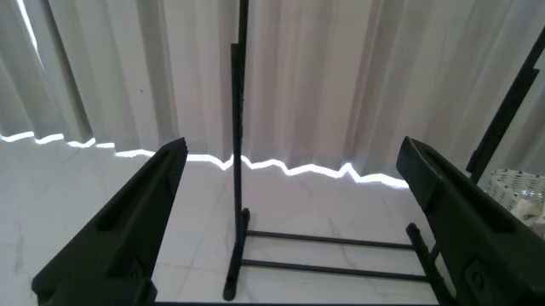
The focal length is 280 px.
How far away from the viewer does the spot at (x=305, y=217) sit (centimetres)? 123.8 cm
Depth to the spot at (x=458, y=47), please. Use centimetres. 104.3 cm
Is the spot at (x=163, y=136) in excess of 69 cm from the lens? yes
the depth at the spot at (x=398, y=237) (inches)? 46.0 in
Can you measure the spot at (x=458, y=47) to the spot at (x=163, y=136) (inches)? 53.4 in
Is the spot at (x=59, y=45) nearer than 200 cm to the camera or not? yes
